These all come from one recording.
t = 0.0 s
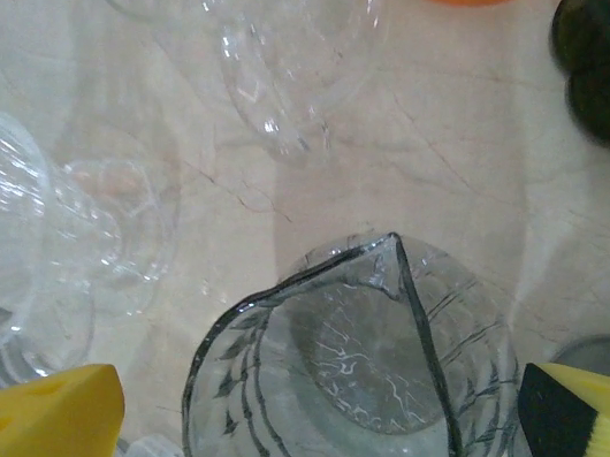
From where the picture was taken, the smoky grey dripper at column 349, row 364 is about twenty centimetres away.
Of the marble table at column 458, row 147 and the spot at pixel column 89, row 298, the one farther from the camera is the spot at pixel column 89, row 298.
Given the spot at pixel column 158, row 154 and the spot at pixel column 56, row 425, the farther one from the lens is the spot at pixel column 158, row 154.
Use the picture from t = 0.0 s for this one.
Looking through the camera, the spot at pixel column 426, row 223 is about twenty centimetres away.
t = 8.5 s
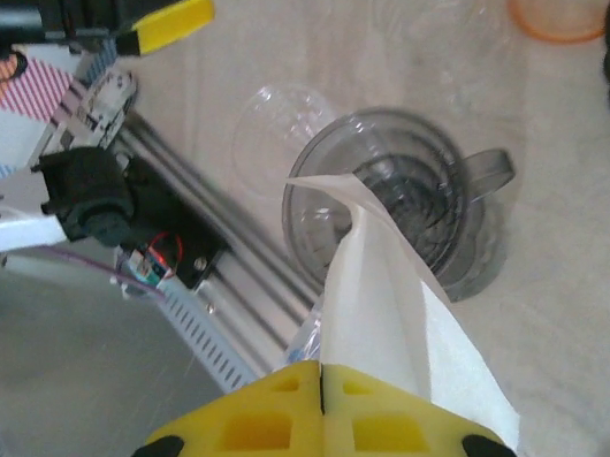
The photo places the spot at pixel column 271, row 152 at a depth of forty-nine centimetres.
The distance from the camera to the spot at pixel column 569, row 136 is thirty-four centimetres.
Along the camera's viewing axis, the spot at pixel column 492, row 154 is twenty-three centimetres out.
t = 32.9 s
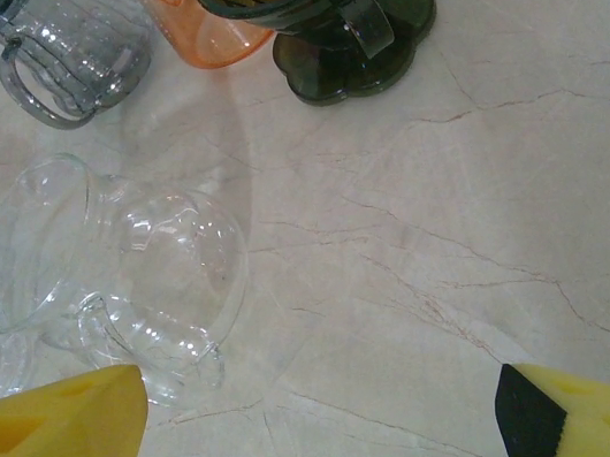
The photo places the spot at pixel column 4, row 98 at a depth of forty-eight centimetres.
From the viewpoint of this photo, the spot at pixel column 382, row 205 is twenty-two centimetres away.
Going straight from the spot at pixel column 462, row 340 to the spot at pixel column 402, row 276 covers four centimetres.
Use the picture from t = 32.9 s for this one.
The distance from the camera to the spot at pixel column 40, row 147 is forty-one centimetres.
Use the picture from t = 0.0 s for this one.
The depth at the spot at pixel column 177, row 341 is twenty-five centimetres.
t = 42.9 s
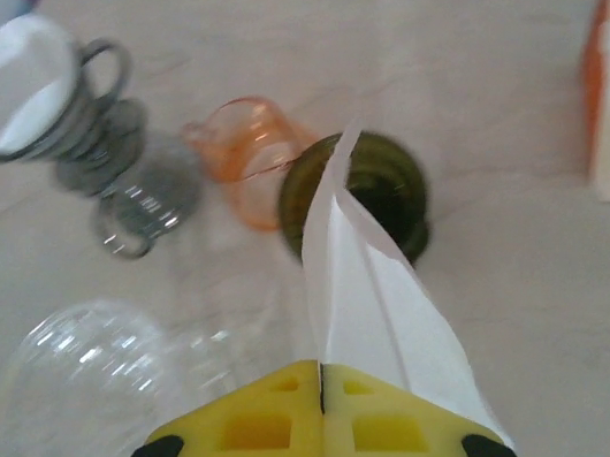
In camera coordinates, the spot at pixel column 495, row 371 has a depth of thirty-two centimetres.
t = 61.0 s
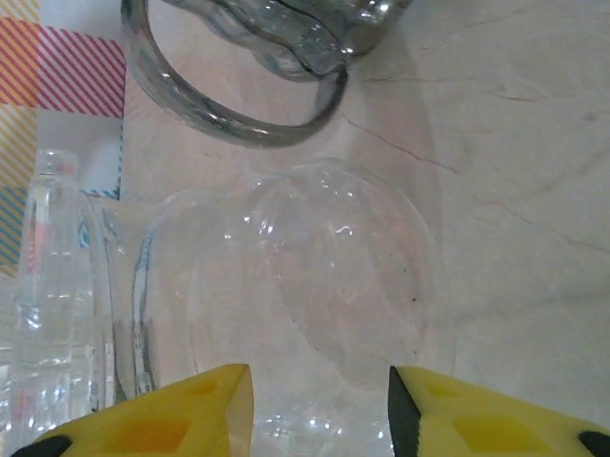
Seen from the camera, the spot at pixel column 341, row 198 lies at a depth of seventeen centimetres.
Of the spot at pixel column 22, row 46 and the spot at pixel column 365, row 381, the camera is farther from the spot at pixel column 22, row 46.
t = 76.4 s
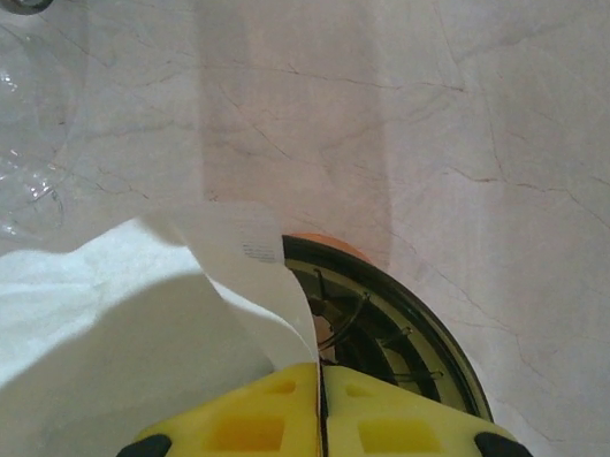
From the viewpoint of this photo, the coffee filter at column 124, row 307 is nine centimetres away.
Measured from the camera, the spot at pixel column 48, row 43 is twenty-seven centimetres away.
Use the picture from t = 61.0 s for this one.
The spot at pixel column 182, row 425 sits seven centimetres from the camera.
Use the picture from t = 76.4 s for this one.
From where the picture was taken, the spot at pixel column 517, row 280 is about twenty-five centimetres away.
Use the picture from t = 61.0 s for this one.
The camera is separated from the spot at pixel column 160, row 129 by thirty-seven centimetres.
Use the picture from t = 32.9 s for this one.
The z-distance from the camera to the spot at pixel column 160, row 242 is twenty-nine centimetres.
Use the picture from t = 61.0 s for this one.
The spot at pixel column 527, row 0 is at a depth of eleven centimetres.
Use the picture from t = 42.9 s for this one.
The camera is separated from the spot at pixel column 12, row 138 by twenty-nine centimetres.
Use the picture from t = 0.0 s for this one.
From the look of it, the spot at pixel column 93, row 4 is twenty-nine centimetres from the camera.
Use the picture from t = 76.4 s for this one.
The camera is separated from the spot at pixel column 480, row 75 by twenty-six centimetres.
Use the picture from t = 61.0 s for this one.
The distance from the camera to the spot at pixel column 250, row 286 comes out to twenty-two centimetres.
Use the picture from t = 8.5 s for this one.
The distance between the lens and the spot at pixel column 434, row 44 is forty-one centimetres.
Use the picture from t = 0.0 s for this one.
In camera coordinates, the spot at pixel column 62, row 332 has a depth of twenty-eight centimetres.
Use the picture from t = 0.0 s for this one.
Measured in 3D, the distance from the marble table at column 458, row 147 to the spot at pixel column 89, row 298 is twenty-two centimetres.
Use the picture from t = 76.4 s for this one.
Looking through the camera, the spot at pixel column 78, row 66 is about twenty-seven centimetres away.
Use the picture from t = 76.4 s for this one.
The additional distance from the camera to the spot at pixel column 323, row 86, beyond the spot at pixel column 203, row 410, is nineteen centimetres.
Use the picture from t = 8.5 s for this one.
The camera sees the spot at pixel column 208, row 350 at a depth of forty-nine centimetres.
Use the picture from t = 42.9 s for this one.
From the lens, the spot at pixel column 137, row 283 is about forty-four centimetres away.
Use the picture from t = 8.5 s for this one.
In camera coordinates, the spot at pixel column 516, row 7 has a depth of thirty-seven centimetres.
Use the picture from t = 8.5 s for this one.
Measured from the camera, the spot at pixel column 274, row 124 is forty-nine centimetres away.
